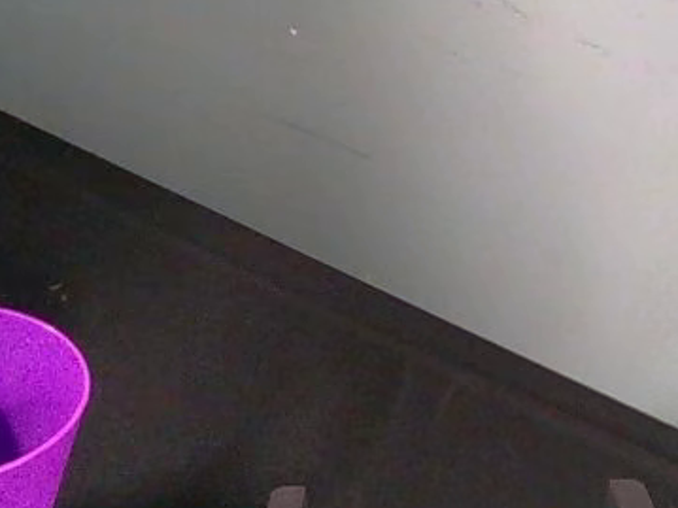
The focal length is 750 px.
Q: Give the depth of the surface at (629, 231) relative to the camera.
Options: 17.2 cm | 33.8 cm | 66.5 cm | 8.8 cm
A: 66.5 cm
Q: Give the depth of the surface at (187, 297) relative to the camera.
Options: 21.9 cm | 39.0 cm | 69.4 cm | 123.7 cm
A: 39.0 cm
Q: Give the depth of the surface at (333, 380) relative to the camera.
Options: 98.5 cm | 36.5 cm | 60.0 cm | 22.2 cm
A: 36.5 cm
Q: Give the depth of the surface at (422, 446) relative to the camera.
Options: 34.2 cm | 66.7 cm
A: 34.2 cm
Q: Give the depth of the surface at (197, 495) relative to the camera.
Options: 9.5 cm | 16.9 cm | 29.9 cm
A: 29.9 cm
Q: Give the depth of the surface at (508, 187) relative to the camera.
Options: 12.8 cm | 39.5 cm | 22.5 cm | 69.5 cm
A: 69.5 cm
